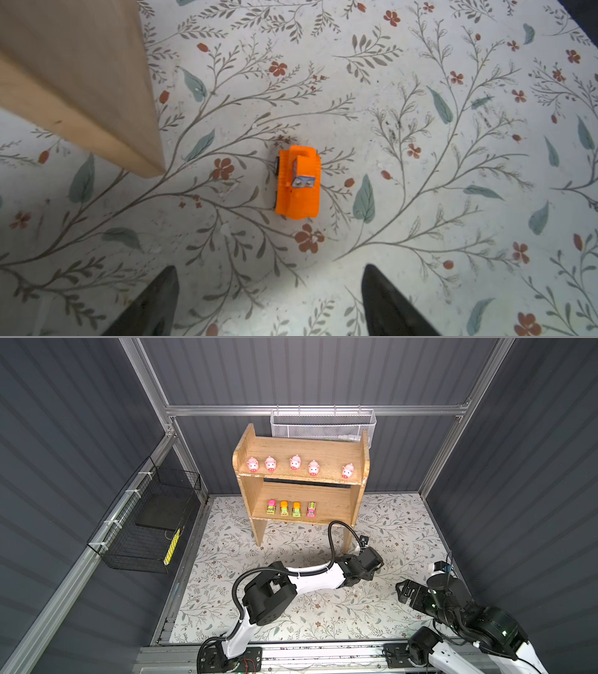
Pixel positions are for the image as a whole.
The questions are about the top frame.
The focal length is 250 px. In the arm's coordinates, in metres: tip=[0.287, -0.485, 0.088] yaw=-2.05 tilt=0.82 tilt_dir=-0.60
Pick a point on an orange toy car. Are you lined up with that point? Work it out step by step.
Orange toy car: at (297, 186)
Going straight down, the gripper lands at: (252, 262)
Error right in the picture ≈ 0.024 m
Error up in the picture ≈ 0.042 m
Picture right, in the arm's axes = (cos(yaw), sin(yaw)) = (cos(-2.05), sin(-2.05)) = (-0.461, -0.887)
Picture up, in the arm's axes = (-sin(yaw), cos(yaw)) = (0.887, -0.461)
Move = error right × picture right + error up × picture up = 0.024 × (-0.461, -0.887) + 0.042 × (0.887, -0.461) = (0.026, -0.041) m
Goal = tip + move = (0.287, -0.485) + (0.026, -0.041) = (0.313, -0.526) m
Length of the move = √(0.026² + (-0.041)²) = 0.049 m
Lined up (within 0.02 m)? 0.049 ≥ 0.02, so no
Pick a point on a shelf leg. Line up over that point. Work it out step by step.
Shelf leg: at (52, 35)
Going straight down, the gripper lands at: (252, 262)
Error right in the picture ≈ -0.067 m
Error up in the picture ≈ 0.066 m
Picture right, in the arm's axes = (cos(yaw), sin(yaw)) = (cos(-2.05), sin(-2.05)) = (-0.461, -0.887)
Picture up, in the arm's axes = (-sin(yaw), cos(yaw)) = (0.887, -0.461)
Move = error right × picture right + error up × picture up = -0.067 × (-0.461, -0.887) + 0.066 × (0.887, -0.461) = (0.089, 0.029) m
Goal = tip + move = (0.287, -0.485) + (0.089, 0.029) = (0.376, -0.456) m
Length of the move = √(0.089² + 0.029²) = 0.094 m
Lined up before the move (within 0.02 m)? 0.094 ≥ 0.02, so no
